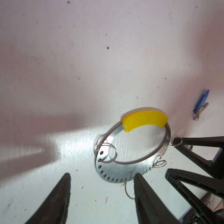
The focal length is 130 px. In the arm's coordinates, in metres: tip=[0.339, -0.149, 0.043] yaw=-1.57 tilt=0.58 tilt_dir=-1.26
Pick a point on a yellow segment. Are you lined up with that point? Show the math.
Yellow segment: pixel (144, 119)
Where the gripper would land: (82, 157)
Error right in the picture ≈ 0.082 m
Error up in the picture ≈ 0.021 m
Picture right, in the arm's axes = (cos(yaw), sin(yaw)) = (cos(-1.57), sin(-1.57)) = (0.001, -1.000)
Picture up, in the arm's axes = (-sin(yaw), cos(yaw)) = (1.000, 0.001)
Move = error right · picture right + error up · picture up = 0.082 · (0.001, -1.000) + 0.021 · (1.000, 0.001) = (0.021, -0.082) m
Goal = tip + move = (0.339, -0.149) + (0.021, -0.082) = (0.360, -0.231) m
Distance to move = √(0.021² + (-0.082)²) = 0.085 m
Lined up (within 0.02 m)? 0.085 ≥ 0.02, so no
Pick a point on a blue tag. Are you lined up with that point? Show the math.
Blue tag: pixel (201, 101)
Where the gripper would land: (82, 157)
Error right in the picture ≈ 0.228 m
Error up in the picture ≈ 0.024 m
Picture right, in the arm's axes = (cos(yaw), sin(yaw)) = (cos(-1.57), sin(-1.57)) = (0.001, -1.000)
Picture up, in the arm's axes = (-sin(yaw), cos(yaw)) = (1.000, 0.001)
Move = error right · picture right + error up · picture up = 0.228 · (0.001, -1.000) + 0.024 · (1.000, 0.001) = (0.024, -0.228) m
Goal = tip + move = (0.339, -0.149) + (0.024, -0.228) = (0.363, -0.377) m
Distance to move = √(0.024² + (-0.228)²) = 0.229 m
Lined up (within 0.02 m)? 0.229 ≥ 0.02, so no
